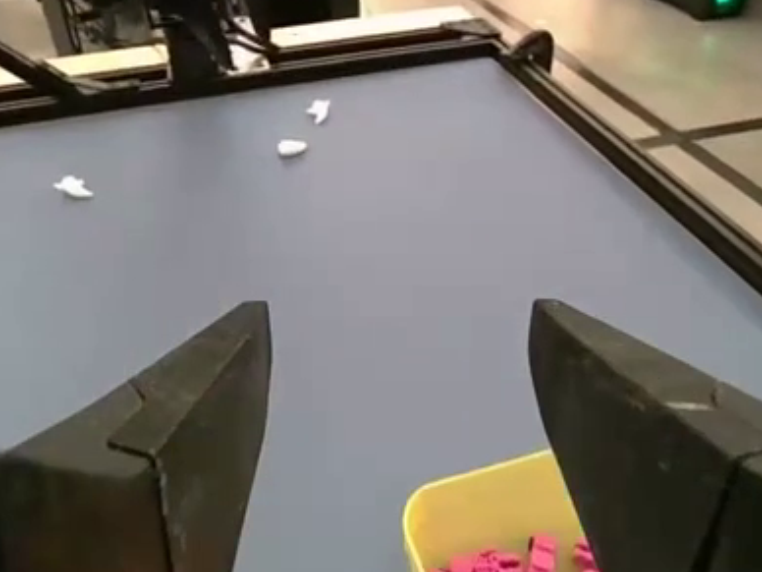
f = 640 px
If the gripper were to line up with the yellow tray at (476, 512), would it shift left or right?
Answer:
right
I need the approach-axis distance from the fingertips to the yellow tray. Give it in centimeters. Just the number.
Answer:
12.9
wrist cam: the yellow tray above or below the jaws' center line, how far
Give it in centimeters. Just the number. Positive means up.
Answer:
-16.6
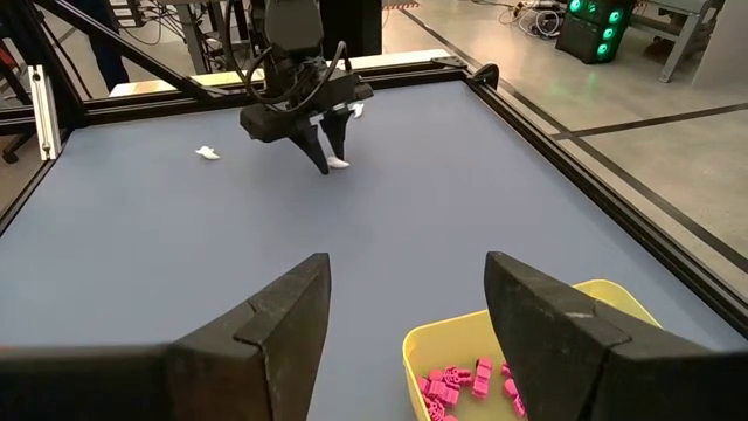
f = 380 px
If the gripper were to line up with the yellow tray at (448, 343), would it shift left or right?
Answer:
right
I need the approach-axis distance from the fingertips to the yellow tray. Give it in centimeters. Just the number.
Answer:
14.0
wrist cam: the yellow tray above or below the jaws' center line, how far
Give it in centimeters. Just the number. Count up as positive.
Answer:
-14.3
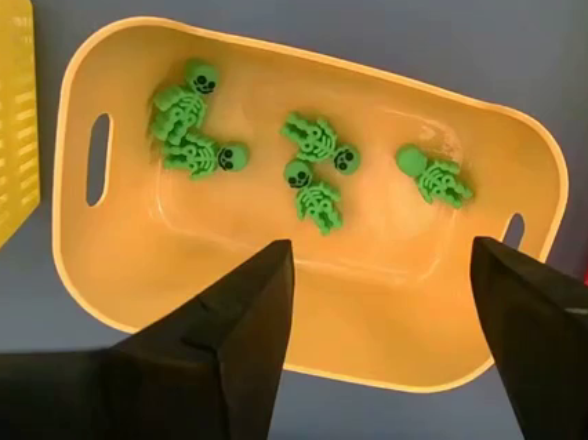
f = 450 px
I need the approach-axis distance from the fingertips to the yellow tray at (385, 327). Give it in centimeters. Just the number.
Answer:
5.3
wrist cam: the yellow tray at (385, 327) above or below the jaws' center line, how far
Give it in centimeters. Just the number. Positive means up.
Answer:
-5.9
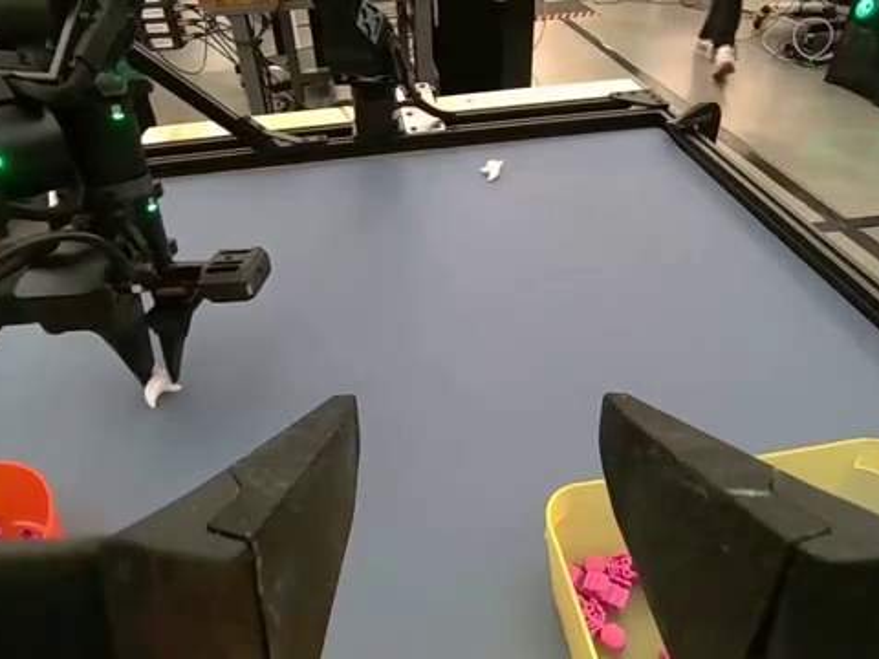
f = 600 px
I need the approach-axis distance from the fingertips to the yellow tray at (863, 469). Give it in centimeters. Just the number.
Answer:
16.3
wrist cam: the yellow tray above or below the jaws' center line, how far
Give it in centimeters. Just the number. Use signs: + is up.
Answer:
-12.0
